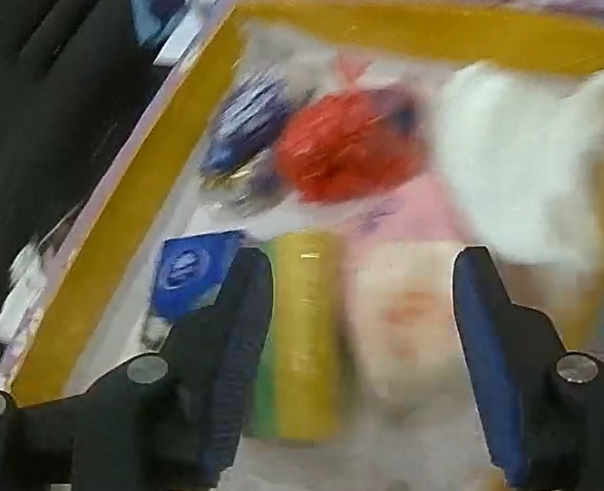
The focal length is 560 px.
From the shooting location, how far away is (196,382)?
8.6 centimetres

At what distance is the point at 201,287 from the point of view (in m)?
0.242

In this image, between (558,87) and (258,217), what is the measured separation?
5.90 inches

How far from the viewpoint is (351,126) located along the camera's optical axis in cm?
22.3

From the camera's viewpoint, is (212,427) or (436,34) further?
(436,34)

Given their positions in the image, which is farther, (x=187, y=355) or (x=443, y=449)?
(x=443, y=449)

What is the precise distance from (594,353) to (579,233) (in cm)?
5.0

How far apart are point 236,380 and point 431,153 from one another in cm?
13.2

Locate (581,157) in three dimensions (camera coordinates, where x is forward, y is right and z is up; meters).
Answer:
(0.155, 0.086, 0.024)

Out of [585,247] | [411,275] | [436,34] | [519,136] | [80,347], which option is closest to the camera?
[585,247]

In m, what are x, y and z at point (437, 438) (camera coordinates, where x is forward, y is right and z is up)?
(0.188, 0.046, -0.071)

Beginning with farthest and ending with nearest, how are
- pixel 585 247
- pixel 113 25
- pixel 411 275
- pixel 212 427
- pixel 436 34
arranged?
1. pixel 113 25
2. pixel 436 34
3. pixel 411 275
4. pixel 585 247
5. pixel 212 427

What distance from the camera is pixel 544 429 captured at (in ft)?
0.242

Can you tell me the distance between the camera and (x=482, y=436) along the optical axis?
0.179 meters

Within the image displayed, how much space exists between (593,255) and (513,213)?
0.030 metres

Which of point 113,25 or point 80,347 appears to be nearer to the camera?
point 80,347

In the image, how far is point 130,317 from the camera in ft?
0.972

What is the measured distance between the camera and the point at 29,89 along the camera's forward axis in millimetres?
956

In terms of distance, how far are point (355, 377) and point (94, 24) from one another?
1.007 meters

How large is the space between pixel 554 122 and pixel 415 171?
6.4cm

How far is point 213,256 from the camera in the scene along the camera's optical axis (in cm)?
24.7

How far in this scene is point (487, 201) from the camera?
17.2cm

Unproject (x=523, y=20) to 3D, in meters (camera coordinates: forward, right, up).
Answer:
(0.188, 0.084, 0.083)
